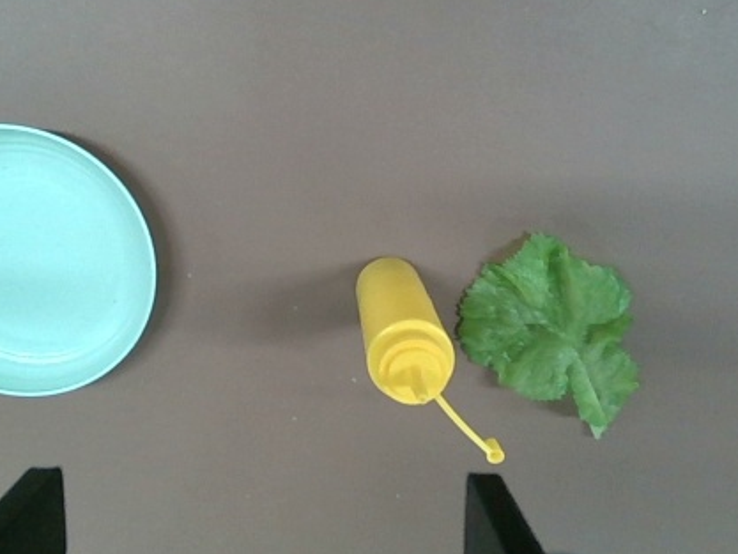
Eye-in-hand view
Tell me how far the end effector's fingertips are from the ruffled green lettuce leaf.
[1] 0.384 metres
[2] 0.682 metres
1
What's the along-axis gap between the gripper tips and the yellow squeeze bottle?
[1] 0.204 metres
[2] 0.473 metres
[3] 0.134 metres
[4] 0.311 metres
1
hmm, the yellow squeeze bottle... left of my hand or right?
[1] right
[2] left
1
